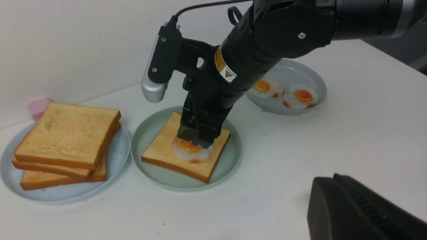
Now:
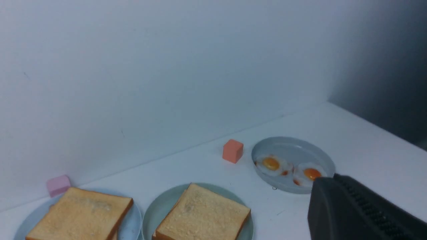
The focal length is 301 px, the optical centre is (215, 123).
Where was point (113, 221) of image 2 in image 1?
[101, 143]
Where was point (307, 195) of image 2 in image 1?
[296, 117]
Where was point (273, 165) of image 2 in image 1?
[264, 87]
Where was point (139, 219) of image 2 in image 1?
[128, 141]
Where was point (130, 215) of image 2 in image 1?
[119, 137]
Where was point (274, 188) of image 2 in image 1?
[263, 111]
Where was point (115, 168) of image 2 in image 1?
[100, 90]
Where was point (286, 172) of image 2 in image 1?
[276, 94]
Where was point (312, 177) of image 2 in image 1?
[302, 99]
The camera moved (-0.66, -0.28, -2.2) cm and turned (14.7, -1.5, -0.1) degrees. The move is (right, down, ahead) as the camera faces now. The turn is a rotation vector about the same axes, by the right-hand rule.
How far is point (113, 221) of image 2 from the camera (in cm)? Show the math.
In image 1: (101, 143)
Lens distortion: small
With the camera's turn undone = (101, 143) rotated by (-14.7, 1.5, 0.1) degrees = (104, 223)
Disparity in x = 104 - 113 = -9 px, too small to triangulate
Depth by eye ≈ 46.9 cm
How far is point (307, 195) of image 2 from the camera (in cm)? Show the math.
In image 1: (296, 117)
Lens distortion: small
With the camera's turn undone = (296, 117) rotated by (-14.7, 1.5, 0.1) degrees = (307, 196)
Disparity in y = 196 - 195 = 1 px, too small to triangulate
Depth by eye ≈ 60.8 cm
